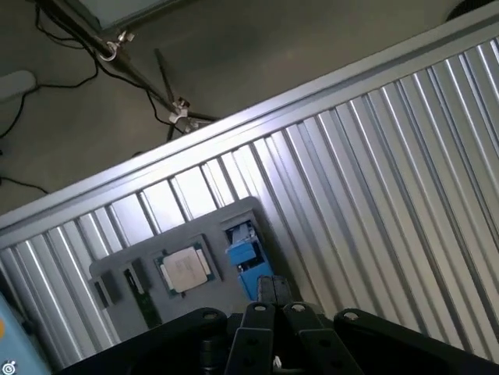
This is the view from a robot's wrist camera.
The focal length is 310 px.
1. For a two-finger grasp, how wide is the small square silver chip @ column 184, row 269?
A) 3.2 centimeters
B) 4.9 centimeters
B) 4.9 centimeters
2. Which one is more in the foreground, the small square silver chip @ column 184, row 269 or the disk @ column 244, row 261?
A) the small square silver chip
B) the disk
B) the disk
